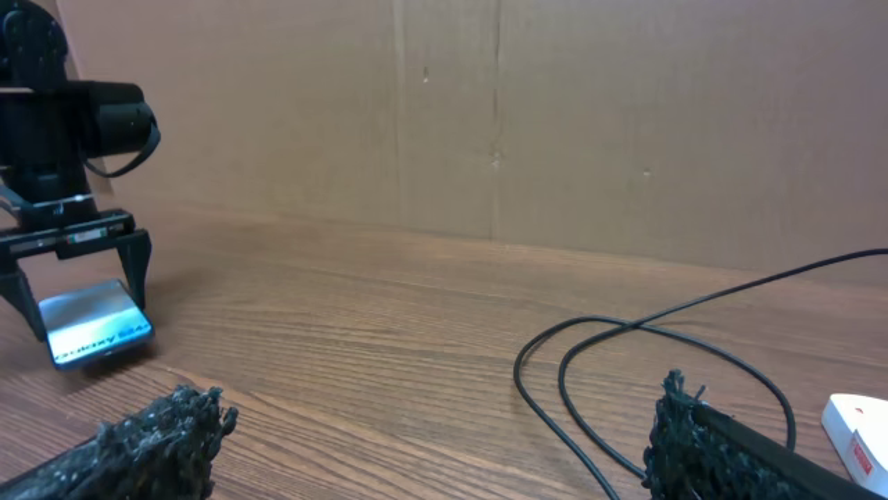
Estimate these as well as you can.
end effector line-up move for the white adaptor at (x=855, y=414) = right: 28.3 cm, down: 15.9 cm
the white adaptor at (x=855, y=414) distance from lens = 30.6 cm
